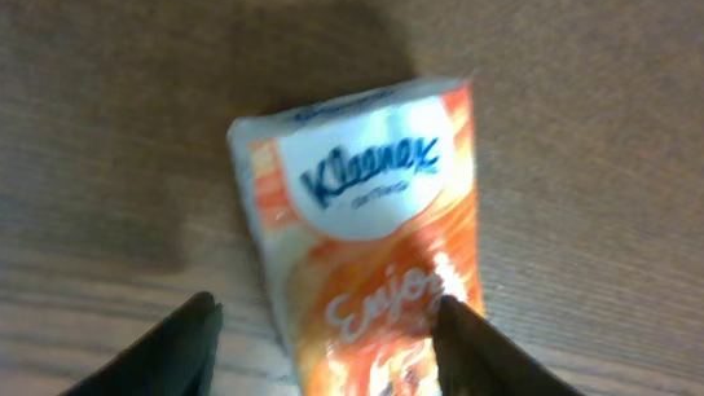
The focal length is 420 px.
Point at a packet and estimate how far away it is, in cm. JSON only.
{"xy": [356, 168], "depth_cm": 7.9}
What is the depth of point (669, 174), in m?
0.15
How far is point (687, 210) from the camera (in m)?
0.15
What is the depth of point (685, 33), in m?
0.14
